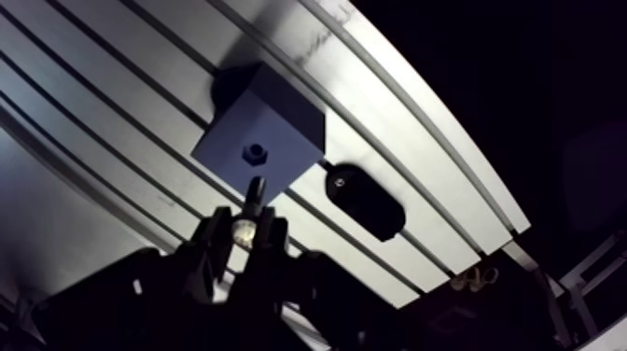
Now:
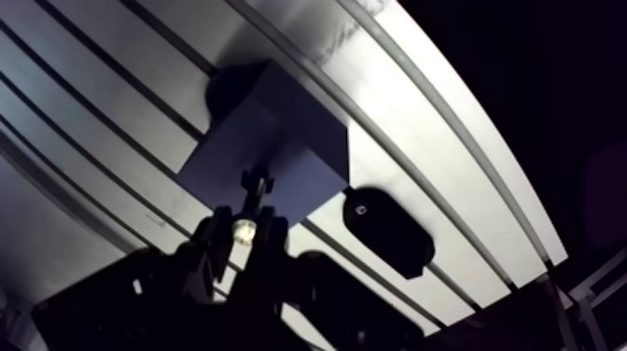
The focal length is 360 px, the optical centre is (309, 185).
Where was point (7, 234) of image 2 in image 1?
[25, 224]
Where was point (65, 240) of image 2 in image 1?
[82, 224]
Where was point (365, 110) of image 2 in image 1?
[339, 100]
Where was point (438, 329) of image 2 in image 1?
[417, 296]
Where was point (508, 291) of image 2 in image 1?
[479, 258]
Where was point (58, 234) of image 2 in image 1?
[75, 219]
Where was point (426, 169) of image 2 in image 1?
[393, 147]
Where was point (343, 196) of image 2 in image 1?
[325, 172]
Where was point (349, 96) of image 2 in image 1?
[326, 89]
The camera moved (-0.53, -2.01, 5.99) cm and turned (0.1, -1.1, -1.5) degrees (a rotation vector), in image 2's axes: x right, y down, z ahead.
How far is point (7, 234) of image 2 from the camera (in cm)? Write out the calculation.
Match in image 1: (25, 224)
Lens distortion: too large to triangulate
Depth by eye: about 36.1 cm
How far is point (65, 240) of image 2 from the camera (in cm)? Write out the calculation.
Match in image 1: (82, 224)
Lens distortion: too large to triangulate
Depth by eye: about 34.8 cm
